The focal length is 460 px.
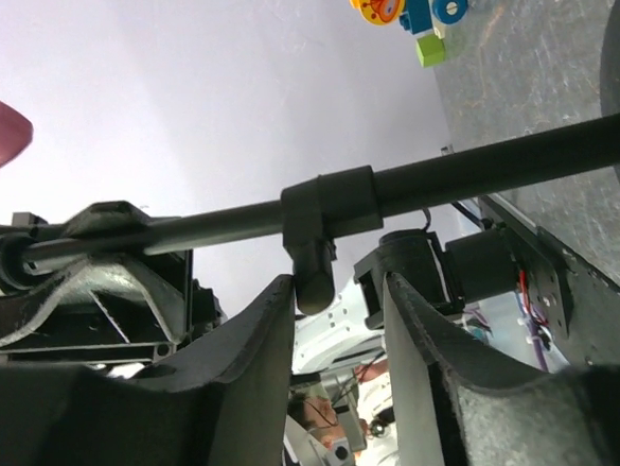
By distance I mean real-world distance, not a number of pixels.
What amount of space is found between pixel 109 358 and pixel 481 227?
428mm

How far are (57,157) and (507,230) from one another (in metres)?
0.66

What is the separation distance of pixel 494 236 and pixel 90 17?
0.61m

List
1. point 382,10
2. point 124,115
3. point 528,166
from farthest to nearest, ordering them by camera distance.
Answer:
point 124,115
point 382,10
point 528,166

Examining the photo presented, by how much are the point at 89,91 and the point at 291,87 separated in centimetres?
29.6

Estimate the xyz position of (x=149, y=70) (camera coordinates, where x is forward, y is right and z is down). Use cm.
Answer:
(67.4, -22.8, -23.3)

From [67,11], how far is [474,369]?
76.1 cm

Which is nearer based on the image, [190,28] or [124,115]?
[190,28]

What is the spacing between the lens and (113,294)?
0.20m

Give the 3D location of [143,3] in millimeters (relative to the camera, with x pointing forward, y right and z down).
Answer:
(646, -228, -316)

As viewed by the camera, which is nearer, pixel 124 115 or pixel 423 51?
pixel 423 51

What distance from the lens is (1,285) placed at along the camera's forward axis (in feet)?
0.59

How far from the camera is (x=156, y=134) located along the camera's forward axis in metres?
0.70

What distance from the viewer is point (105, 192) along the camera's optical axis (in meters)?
0.74

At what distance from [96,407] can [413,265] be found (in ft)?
1.24

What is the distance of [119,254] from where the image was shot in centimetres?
16.2

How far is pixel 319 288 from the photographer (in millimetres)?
141

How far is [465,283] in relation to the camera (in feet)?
1.33

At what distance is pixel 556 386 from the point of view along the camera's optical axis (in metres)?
0.03

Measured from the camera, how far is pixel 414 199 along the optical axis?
0.487ft

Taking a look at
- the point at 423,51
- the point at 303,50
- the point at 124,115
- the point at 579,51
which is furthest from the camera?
the point at 124,115

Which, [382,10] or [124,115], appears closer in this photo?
[382,10]

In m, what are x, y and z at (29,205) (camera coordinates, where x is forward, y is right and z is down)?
(0.754, -0.441, -0.044)
